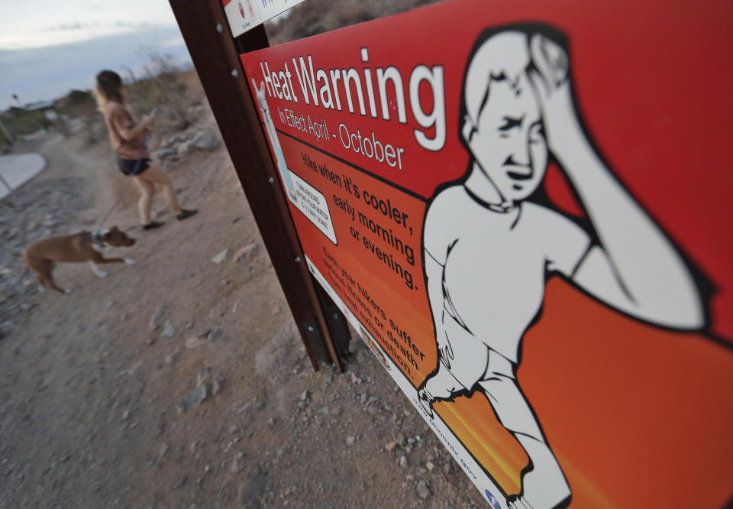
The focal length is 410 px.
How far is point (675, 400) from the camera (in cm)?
86.2
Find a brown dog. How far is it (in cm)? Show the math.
Location: (73, 253)
Edges: (25, 264), (134, 239)
Apparent size = sqrt((134 - 25)^2 + (264 - 239)^2) = 112 px
Actual size: about 99.1 cm
Distance = focal length * actual size / apparent size = 410 * 99.1 / 112 = 362.8 cm
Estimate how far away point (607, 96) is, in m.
0.817
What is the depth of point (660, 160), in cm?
80.6
